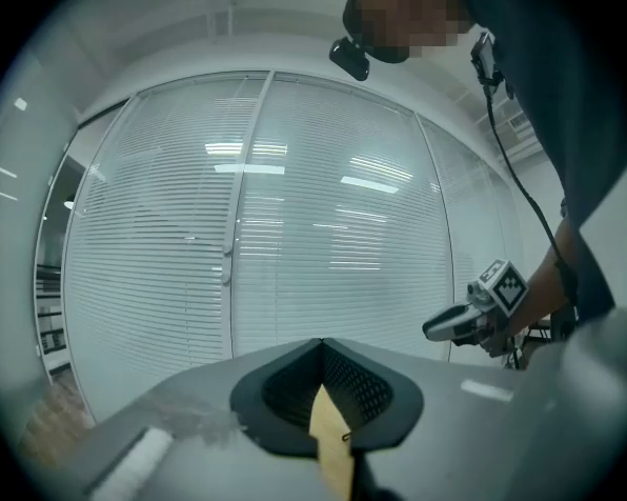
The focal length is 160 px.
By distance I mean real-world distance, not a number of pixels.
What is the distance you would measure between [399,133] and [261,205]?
2.902 feet

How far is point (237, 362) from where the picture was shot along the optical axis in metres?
0.061

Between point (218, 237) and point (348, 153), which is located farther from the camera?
point (348, 153)

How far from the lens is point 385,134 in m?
0.705

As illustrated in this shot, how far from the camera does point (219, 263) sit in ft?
1.606

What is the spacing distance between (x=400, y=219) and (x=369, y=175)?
0.237m

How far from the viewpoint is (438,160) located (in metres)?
0.779

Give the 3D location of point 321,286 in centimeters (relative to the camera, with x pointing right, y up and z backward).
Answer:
(2.8, -12.8, -55.0)

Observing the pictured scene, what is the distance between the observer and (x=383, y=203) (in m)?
0.637

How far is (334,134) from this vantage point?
63.2cm

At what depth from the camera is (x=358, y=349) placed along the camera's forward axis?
0.076m

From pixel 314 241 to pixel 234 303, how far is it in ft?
1.149

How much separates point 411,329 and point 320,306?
0.455m

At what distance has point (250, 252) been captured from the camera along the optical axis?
51.6cm

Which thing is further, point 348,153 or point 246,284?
point 348,153

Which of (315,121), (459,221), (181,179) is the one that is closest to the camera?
(181,179)

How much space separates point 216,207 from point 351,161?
0.577 metres

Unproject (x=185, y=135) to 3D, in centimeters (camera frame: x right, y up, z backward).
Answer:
(-56.2, 51.3, -49.7)

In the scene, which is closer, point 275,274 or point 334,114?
point 275,274

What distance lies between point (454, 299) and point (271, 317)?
938 millimetres

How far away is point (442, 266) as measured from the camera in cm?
68.1

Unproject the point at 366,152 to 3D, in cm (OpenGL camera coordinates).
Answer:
(24.7, 46.0, -65.4)

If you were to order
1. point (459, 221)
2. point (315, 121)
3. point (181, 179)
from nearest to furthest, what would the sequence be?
point (181, 179), point (315, 121), point (459, 221)
